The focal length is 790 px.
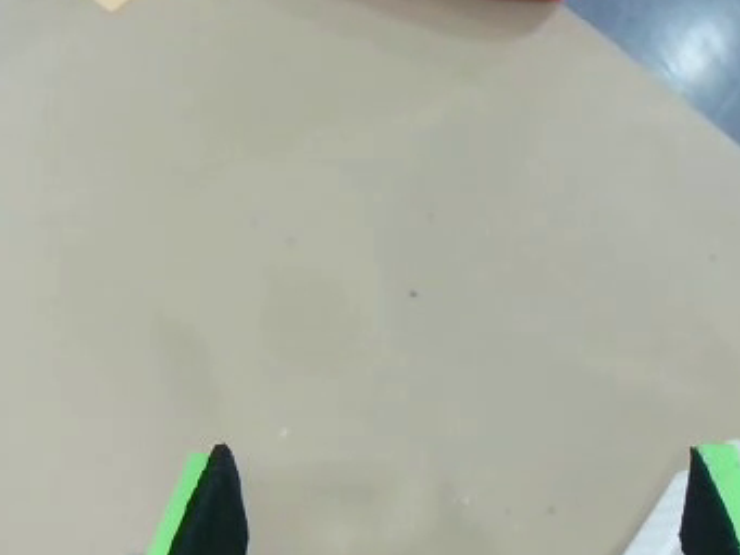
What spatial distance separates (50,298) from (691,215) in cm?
42.5

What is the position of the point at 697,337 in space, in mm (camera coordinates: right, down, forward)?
(214, 41, 486)

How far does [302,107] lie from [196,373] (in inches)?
7.30

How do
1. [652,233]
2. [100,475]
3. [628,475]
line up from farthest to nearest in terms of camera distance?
[652,233], [628,475], [100,475]

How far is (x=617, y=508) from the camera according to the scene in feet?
1.463

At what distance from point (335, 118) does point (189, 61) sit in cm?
10.8

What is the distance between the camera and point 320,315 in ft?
1.527

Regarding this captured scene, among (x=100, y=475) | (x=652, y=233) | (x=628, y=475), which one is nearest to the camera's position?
(x=100, y=475)

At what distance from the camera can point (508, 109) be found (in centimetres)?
52.3

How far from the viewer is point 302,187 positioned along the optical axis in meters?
0.490

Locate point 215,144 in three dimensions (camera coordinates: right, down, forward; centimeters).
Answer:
(-10.0, -8.4, 49.3)

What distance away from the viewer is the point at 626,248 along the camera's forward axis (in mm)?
500

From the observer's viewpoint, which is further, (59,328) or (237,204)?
(237,204)

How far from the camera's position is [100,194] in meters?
0.474

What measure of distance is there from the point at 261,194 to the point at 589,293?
0.709ft

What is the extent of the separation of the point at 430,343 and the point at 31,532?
0.262 metres

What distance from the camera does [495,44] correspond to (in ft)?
1.768

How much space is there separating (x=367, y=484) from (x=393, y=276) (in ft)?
0.414

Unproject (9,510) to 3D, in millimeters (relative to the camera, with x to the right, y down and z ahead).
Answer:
(-211, 134, 410)

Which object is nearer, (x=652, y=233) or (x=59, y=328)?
(x=59, y=328)

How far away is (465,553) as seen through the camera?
0.430 metres

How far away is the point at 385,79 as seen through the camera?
1.707 ft
